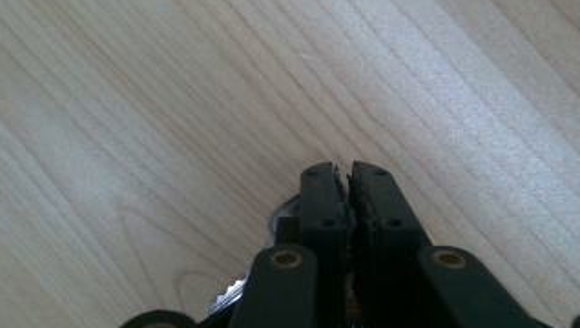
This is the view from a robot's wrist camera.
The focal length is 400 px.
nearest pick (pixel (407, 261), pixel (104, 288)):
Pixel (407, 261).
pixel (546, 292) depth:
110 millimeters.
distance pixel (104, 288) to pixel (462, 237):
112 millimeters.
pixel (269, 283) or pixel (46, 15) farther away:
Pixel (46, 15).
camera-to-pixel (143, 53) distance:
122 millimeters.
